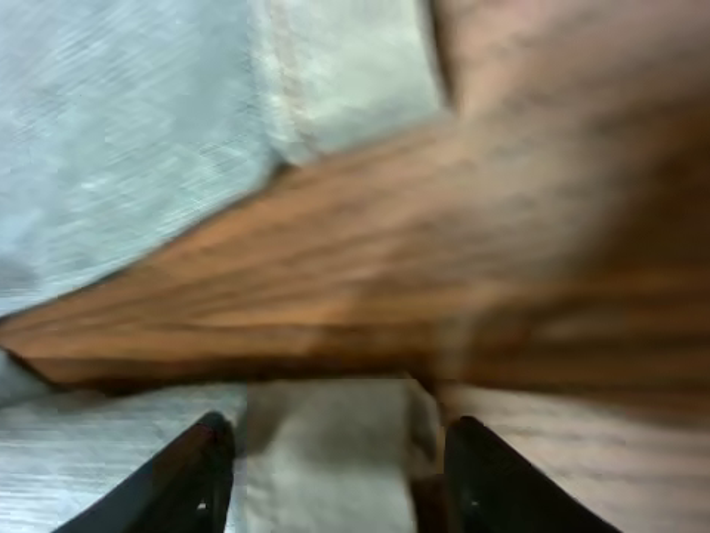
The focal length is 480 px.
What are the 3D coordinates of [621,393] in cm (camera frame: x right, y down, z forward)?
(5.3, 2.5, 9.8)

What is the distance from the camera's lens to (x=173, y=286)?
0.141m

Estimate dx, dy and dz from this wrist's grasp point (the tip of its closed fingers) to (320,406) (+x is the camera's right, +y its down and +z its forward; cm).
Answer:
(-0.4, -0.4, 0.9)

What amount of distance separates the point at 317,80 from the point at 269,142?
0.74 inches

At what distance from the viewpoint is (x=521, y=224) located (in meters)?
0.096

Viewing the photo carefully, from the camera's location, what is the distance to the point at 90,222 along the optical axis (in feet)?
0.453

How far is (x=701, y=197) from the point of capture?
83mm

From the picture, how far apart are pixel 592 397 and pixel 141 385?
0.449 ft

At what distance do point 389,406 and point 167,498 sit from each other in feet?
0.160

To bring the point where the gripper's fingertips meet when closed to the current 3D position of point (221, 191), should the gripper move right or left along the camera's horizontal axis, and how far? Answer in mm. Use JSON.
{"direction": "left", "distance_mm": 30}

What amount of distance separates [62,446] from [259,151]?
0.328 feet

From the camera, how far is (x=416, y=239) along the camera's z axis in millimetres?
106

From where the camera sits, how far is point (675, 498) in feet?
0.326

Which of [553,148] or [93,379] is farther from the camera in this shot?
[93,379]

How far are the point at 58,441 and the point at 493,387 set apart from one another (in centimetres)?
12.0

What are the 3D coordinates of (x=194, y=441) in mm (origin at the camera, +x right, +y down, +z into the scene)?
(-26, 29, 77)

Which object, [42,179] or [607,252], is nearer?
[607,252]

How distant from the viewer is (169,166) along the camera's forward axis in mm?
121

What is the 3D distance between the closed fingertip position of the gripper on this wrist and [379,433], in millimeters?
9

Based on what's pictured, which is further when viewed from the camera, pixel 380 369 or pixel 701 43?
pixel 380 369

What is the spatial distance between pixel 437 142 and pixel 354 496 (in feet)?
0.234

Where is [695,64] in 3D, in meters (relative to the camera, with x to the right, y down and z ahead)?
(0.055, -0.032, 0.078)

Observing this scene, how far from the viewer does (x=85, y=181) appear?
13.4 centimetres

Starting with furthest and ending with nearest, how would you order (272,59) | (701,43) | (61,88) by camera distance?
(61,88) → (272,59) → (701,43)

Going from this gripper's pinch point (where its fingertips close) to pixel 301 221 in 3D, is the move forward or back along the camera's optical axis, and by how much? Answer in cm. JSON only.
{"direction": "forward", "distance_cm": 2.2}

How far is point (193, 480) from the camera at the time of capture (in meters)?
0.072

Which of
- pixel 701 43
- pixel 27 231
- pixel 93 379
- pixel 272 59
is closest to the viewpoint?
pixel 701 43
